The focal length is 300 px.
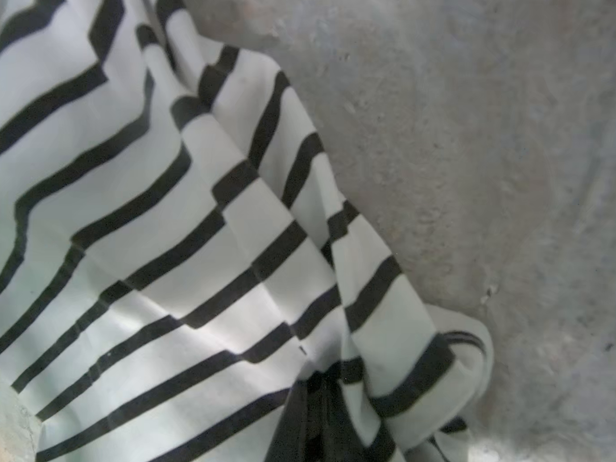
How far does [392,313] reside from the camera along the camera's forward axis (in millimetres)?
77

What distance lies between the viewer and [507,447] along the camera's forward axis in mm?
86

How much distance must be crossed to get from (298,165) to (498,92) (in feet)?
0.168

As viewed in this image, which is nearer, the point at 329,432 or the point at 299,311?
the point at 329,432

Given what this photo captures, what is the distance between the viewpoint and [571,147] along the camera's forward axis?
0.216ft

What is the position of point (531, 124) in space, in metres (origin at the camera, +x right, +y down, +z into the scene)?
(0.051, -0.023, 0.068)

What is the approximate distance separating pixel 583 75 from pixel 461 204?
34 mm

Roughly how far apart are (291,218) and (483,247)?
0.051 meters

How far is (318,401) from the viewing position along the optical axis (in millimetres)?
82

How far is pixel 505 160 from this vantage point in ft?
0.233

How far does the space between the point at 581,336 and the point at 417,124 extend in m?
0.063

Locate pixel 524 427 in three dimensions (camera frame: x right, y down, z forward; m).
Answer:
(0.060, 0.051, 0.083)

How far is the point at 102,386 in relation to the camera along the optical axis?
12.0 centimetres

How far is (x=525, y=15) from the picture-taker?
64 millimetres

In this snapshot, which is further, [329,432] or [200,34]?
[200,34]

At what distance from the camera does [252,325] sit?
0.330 ft

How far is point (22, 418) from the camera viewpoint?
0.206m

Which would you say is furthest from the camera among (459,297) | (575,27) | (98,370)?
(98,370)

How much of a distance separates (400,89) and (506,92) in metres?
0.024

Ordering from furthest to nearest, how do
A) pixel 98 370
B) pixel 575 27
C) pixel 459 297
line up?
pixel 98 370
pixel 459 297
pixel 575 27

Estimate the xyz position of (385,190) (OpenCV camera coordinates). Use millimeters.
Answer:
(22, -11, 83)
